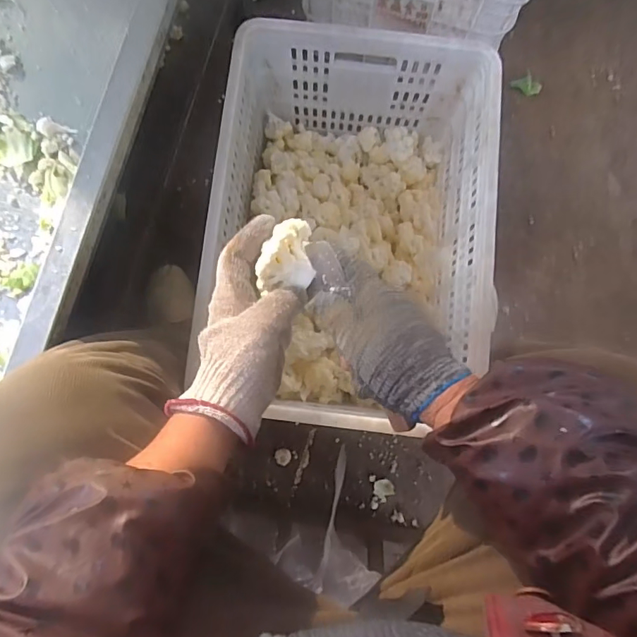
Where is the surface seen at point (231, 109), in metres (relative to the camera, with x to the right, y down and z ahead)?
(-0.110, -0.263, 0.592)

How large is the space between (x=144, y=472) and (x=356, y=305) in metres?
0.186

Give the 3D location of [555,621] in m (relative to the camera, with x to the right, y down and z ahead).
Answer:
(0.099, 0.126, 0.202)

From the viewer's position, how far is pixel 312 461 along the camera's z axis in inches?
32.46

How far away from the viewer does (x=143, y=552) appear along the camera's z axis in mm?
291

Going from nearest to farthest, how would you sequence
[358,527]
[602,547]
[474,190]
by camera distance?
[602,547] → [474,190] → [358,527]

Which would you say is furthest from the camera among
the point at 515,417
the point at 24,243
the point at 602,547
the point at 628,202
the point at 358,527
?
the point at 628,202

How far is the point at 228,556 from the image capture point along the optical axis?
14.30 inches

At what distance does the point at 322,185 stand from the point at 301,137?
10.6cm

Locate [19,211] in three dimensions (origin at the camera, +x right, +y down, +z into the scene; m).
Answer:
(-0.336, -0.121, 0.528)

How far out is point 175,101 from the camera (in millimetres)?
751

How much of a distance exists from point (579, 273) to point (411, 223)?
344 mm

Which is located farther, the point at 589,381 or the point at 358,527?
the point at 358,527

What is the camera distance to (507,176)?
0.857 m

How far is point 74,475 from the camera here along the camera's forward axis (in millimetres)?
311

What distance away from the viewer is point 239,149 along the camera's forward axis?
0.654 meters

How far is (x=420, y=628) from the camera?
0.266 meters

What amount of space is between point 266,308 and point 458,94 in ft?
1.743

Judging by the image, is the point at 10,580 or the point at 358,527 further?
the point at 358,527

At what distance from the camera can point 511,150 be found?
0.856 m

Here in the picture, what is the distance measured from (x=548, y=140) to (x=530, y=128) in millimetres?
41

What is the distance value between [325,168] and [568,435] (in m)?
0.642

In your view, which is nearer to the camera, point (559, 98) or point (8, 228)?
point (8, 228)
